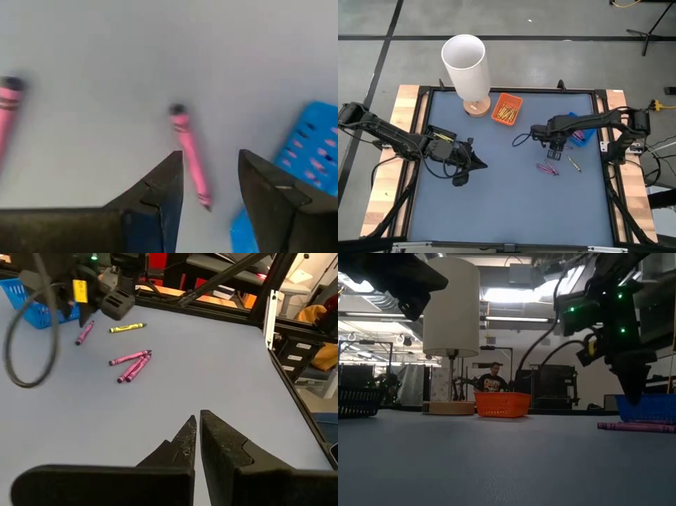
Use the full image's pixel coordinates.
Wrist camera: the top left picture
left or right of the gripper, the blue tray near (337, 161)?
Hmm, right.

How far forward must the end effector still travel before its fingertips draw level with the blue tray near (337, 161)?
The blue tray near (337, 161): 1.0 cm.

